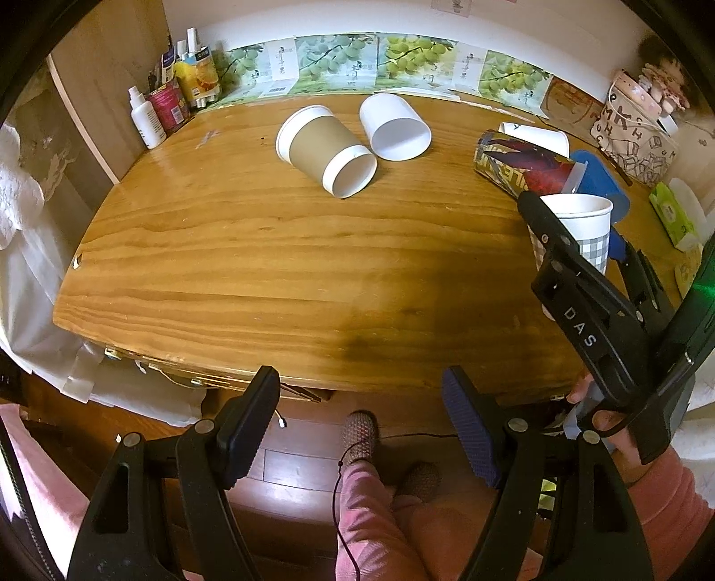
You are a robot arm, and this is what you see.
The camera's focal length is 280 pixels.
Prompt: Judging by depth only, is the white cup @ 396,128 nearer to the viewer than the brown-sleeved cup @ 326,149? Answer yes or no.
Response: no

Prompt: If I'm looking through this camera, how far away is the wooden table @ 250,259 in centimetres?
Response: 22.2 cm

Prompt: The point at 325,365 closer than 8 cm to the lens? Answer yes or no.
Response: no

Prompt: What's the distance between the point at 420,391 and the white cup @ 396,128 in centimetres?
Response: 24.4 cm

Prompt: Is the patterned cup @ 523,163 at less than 11 cm from the camera? Answer yes or no.
Response: no

Prompt: Given the point at 420,391 and the point at 360,157, return the one closer to the camera.
Response: the point at 420,391

Prompt: What's the z-distance of the point at 511,133 from the camera in centimetres?
Response: 23.9 cm

